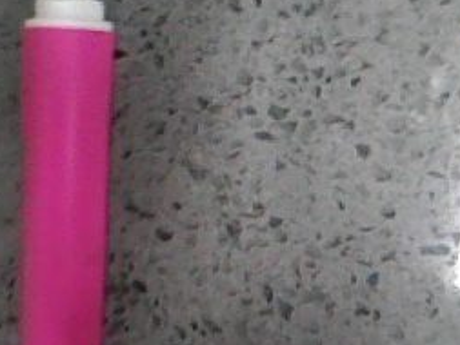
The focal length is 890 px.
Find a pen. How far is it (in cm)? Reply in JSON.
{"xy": [64, 287], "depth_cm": 15.7}
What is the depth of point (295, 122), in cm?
16.0
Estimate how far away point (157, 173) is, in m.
0.166
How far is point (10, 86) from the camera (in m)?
0.170
